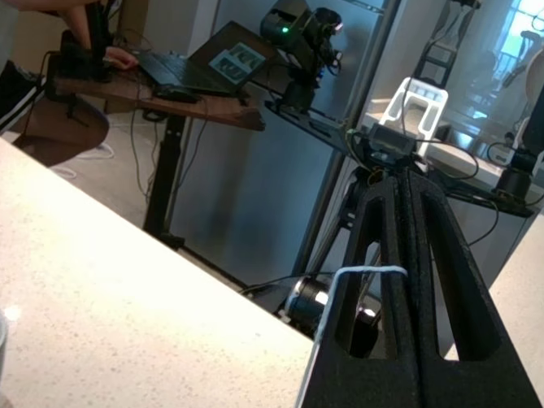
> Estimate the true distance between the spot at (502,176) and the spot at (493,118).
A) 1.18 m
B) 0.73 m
B)
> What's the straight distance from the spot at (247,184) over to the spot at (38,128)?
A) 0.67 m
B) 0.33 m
A)
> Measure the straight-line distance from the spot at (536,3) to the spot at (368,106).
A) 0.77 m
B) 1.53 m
A)
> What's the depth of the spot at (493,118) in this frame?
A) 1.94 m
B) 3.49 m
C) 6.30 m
A)
